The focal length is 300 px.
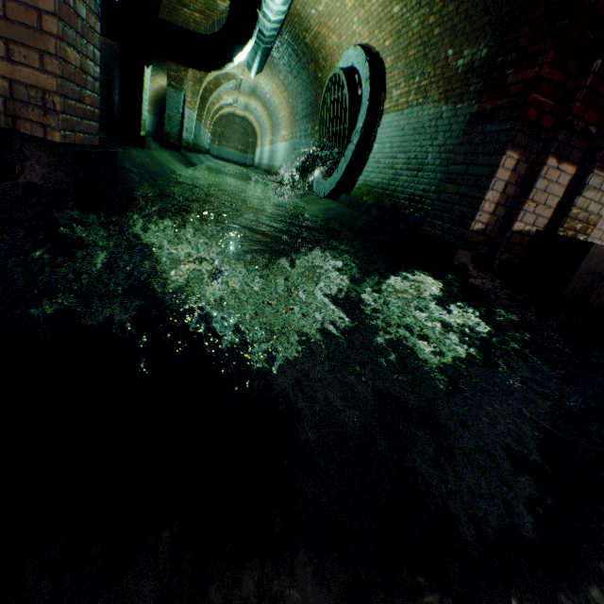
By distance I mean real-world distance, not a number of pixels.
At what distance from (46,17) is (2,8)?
0.65ft

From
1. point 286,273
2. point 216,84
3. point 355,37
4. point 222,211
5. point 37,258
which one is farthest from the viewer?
point 216,84

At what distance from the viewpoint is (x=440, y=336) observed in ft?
6.26

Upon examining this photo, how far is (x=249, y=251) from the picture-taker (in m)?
2.99

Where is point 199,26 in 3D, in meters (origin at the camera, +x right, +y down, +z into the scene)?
(-3.04, -8.16, 8.96)

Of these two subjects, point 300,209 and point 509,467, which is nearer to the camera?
point 509,467

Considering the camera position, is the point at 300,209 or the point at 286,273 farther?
the point at 300,209

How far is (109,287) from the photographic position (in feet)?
4.33

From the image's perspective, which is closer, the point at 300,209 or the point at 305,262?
the point at 305,262

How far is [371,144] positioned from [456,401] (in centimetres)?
625

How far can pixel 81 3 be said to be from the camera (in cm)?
187

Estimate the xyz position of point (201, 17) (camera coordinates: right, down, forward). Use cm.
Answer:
(-292, -826, 877)

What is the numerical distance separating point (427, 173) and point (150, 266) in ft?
14.3

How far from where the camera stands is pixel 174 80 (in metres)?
9.73

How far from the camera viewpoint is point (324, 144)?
28.3 ft

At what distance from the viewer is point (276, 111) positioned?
18.2m

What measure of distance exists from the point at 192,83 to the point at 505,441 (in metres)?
17.3

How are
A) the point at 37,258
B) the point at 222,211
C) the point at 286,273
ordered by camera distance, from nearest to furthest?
1. the point at 37,258
2. the point at 286,273
3. the point at 222,211

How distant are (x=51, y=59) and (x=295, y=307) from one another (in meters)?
2.00

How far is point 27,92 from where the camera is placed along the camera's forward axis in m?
1.75

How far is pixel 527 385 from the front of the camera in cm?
154

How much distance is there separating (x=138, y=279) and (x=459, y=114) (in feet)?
15.2

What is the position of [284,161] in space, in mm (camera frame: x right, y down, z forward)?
(-909, -7294, 15719)
